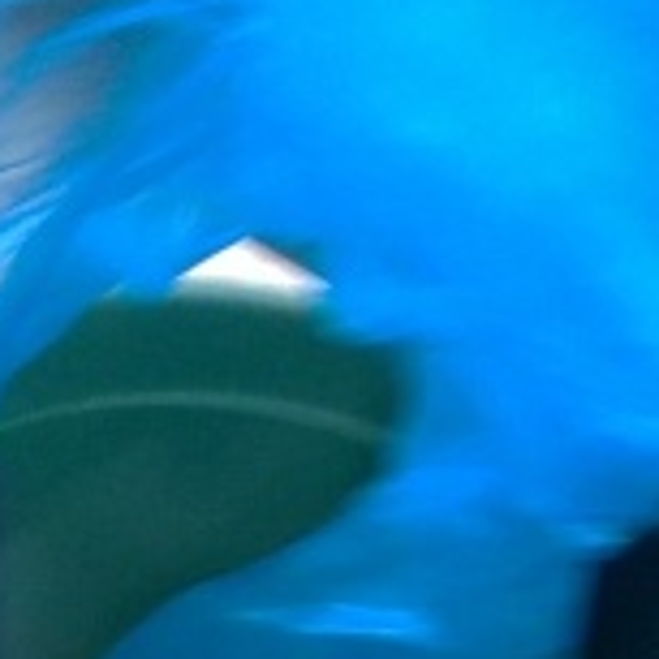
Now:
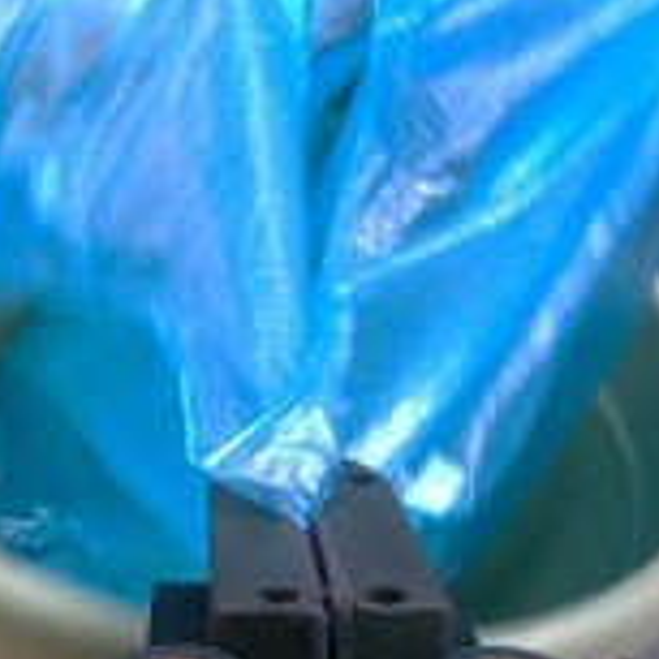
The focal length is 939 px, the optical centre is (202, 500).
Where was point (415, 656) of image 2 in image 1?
on the gripper
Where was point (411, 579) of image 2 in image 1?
on the gripper
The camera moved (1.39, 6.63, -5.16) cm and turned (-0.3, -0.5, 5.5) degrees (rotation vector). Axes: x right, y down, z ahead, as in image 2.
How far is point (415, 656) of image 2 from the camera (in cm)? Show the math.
Match in image 1: it moves with the camera, so can't triangulate
Depth by eye ≈ 8.2 cm
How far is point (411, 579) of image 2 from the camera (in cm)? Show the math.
Match in image 1: it moves with the camera, so can't triangulate
Depth by eye ≈ 8.6 cm
